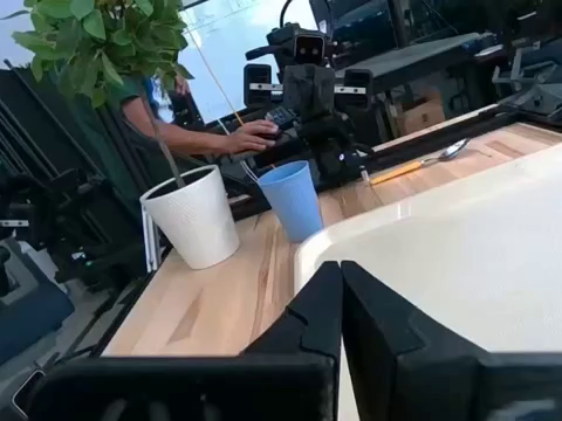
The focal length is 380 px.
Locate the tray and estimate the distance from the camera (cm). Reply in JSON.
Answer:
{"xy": [511, 246], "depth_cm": 37.9}

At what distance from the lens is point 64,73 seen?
19.16 inches

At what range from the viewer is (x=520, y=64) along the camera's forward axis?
3.09 metres

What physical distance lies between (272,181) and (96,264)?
55.3cm

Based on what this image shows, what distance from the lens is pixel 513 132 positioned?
0.66 metres

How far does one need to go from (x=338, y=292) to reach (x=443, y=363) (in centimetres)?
3.0

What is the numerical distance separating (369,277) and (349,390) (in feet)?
0.81

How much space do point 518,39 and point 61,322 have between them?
108.85 inches

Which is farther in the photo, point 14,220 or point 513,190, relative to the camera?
point 14,220

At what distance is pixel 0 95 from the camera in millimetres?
2632

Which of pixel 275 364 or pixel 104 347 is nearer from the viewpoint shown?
pixel 275 364

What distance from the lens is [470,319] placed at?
0.31m

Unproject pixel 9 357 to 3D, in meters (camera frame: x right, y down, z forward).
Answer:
(-1.106, 0.602, 1.610)

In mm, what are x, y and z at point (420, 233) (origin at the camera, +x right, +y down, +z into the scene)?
(179, 29, 472)

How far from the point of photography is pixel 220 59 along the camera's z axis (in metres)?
3.10

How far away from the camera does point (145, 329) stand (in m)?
0.52

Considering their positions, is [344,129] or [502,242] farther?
[344,129]

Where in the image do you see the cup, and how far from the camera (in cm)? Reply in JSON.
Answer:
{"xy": [293, 199], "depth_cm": 55.0}

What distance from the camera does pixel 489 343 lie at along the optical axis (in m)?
0.28
